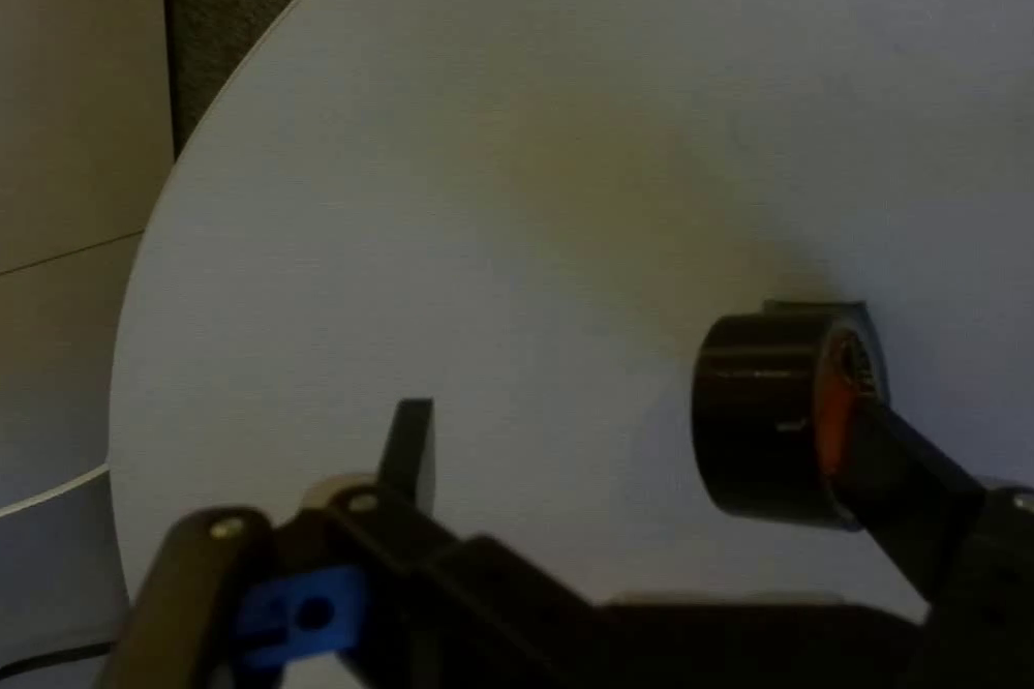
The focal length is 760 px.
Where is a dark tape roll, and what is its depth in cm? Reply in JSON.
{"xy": [789, 361], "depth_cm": 15.0}
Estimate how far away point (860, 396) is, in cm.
15.8
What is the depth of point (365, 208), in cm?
27.8
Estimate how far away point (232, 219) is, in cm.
34.1
